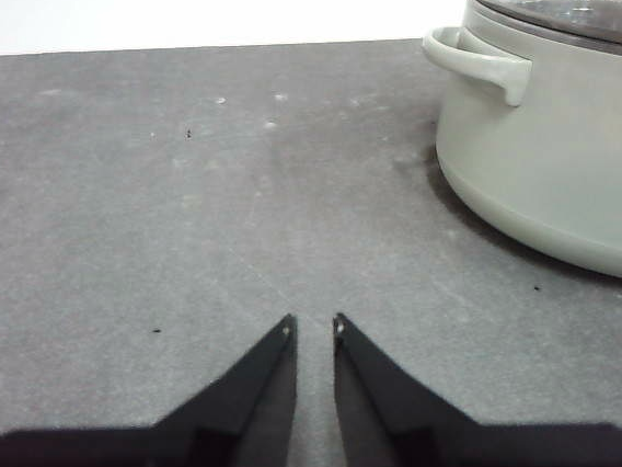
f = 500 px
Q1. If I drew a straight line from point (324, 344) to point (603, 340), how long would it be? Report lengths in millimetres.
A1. 146

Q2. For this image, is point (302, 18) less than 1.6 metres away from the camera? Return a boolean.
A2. true

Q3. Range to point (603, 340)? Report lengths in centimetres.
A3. 26.1

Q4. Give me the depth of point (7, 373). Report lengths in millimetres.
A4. 244

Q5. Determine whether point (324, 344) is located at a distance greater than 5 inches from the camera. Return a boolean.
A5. true

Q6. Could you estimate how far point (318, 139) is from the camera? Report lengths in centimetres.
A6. 45.3

